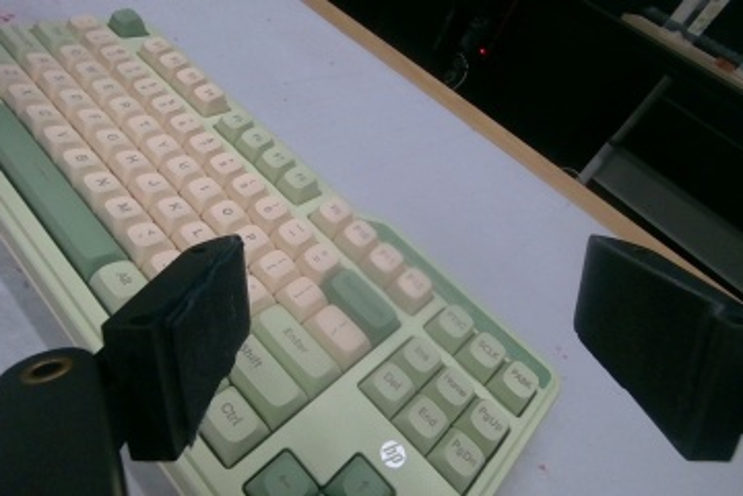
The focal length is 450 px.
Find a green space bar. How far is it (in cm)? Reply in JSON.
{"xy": [69, 222], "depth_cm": 18.6}
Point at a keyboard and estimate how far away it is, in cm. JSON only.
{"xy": [384, 397], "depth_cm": 17.9}
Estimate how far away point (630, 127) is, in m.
1.450
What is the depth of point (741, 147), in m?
1.319
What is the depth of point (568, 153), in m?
1.648
